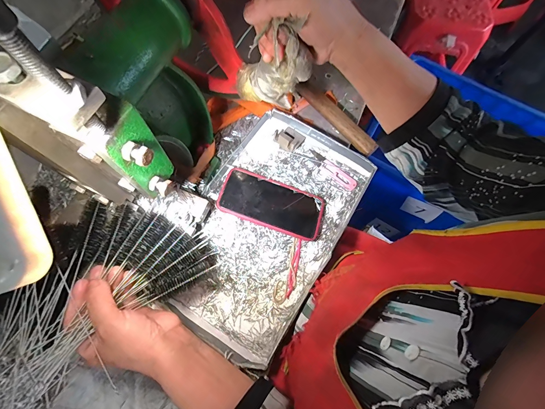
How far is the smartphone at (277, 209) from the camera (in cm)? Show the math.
Opposite edges: (222, 186), (321, 223)
True size across the view ≈ 16.6 cm
Size in pixels = √((321 - 222)² + (223 - 186)²) = 106 px
Focal length ≈ 270 px
Distance = focal length × true size / size in pixels = 270 × 16.6 / 106 = 42.3 cm
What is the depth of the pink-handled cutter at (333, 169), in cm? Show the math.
Opposite edges: (310, 151), (356, 186)
True size across the view ≈ 10.1 cm
Size in pixels = √((356 - 310)² + (186 - 151)²) = 58 px
Distance = focal length × true size / size in pixels = 270 × 10.1 / 58 = 47.0 cm
